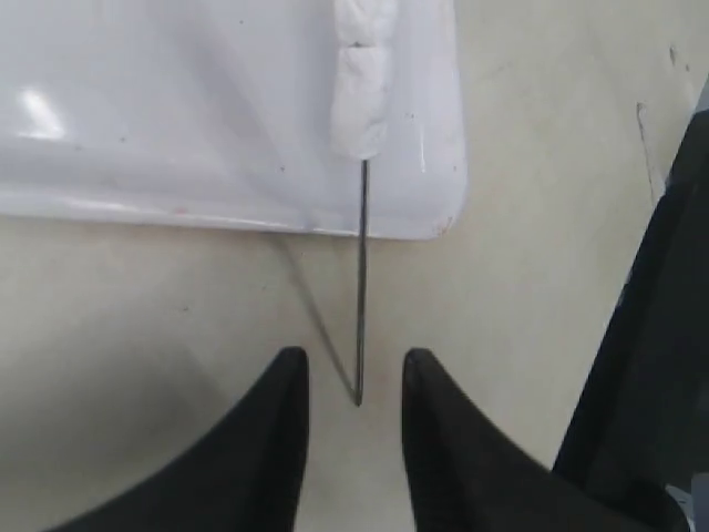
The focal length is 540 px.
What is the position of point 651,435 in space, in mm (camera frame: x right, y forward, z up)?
(202, 372, -131)

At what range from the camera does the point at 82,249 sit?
0.132 metres

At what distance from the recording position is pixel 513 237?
25.7cm

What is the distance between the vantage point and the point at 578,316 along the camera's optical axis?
11.23 inches

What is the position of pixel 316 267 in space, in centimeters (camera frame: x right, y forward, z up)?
(-1.2, 17.9, -0.9)

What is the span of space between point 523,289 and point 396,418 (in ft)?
0.324

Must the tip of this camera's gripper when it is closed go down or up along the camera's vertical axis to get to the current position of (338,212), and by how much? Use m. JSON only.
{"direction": "up", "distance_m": 0.042}

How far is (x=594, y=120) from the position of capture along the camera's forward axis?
1.084 ft

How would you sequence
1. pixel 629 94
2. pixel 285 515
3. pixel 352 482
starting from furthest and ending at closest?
pixel 629 94 → pixel 352 482 → pixel 285 515

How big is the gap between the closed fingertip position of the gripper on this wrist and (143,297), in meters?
0.062

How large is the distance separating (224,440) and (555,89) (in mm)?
283

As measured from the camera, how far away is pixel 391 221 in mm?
193

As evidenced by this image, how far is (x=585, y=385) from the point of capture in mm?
280

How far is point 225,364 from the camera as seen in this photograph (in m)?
0.153

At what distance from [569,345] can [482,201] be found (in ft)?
0.302

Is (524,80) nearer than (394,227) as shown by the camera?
No

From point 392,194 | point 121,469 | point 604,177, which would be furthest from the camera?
point 604,177

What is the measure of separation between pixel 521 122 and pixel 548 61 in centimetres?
5.3

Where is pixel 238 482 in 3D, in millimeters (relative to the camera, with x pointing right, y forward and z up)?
(-14, 69, -30)

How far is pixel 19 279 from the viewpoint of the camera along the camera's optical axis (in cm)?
12.3

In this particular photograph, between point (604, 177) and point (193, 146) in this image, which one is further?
point (604, 177)

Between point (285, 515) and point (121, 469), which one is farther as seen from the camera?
point (121, 469)

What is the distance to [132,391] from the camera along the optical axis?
0.135 m

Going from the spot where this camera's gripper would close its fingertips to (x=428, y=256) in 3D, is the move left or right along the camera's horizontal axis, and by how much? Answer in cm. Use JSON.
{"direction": "right", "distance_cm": 2.8}

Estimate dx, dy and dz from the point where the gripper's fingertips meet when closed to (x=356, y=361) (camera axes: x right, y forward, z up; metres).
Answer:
(-0.001, 0.065, -0.009)

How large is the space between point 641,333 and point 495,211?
17.4cm

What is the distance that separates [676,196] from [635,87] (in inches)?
3.17
